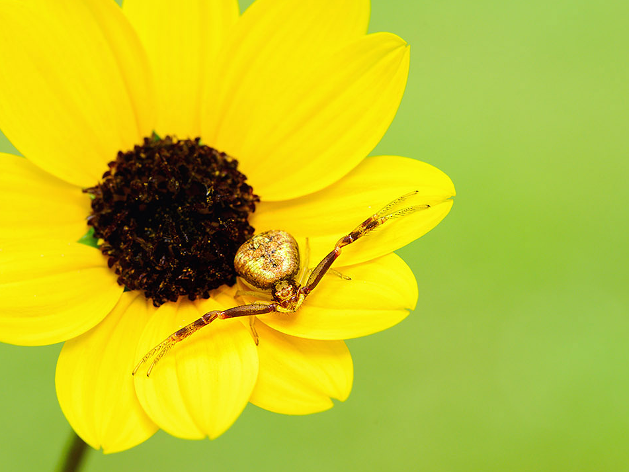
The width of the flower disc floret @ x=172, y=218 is 1.6 centimeters.
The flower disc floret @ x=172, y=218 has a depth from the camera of 9.0 centimeters.
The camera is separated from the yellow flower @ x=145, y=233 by 8.9 centimeters.
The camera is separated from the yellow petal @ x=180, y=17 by 9.1 centimeters.
